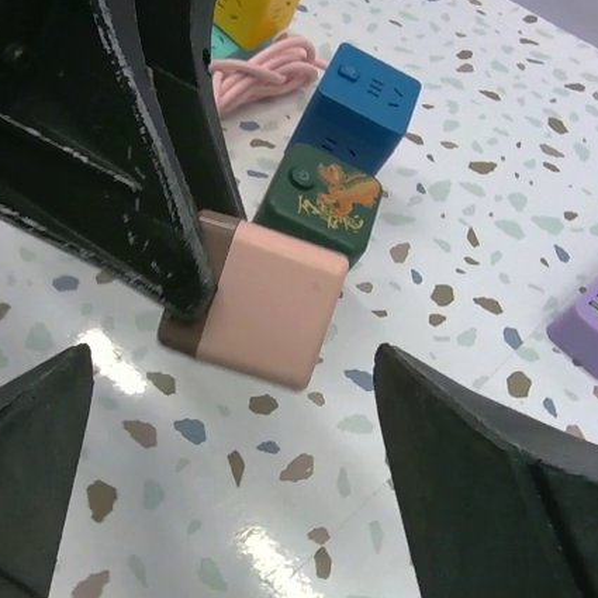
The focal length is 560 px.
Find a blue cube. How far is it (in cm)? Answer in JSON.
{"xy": [358, 114], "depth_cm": 32.0}
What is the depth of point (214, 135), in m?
0.177
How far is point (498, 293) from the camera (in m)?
0.367
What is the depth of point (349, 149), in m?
0.343
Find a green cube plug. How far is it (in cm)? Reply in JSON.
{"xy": [320, 200], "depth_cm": 27.8}
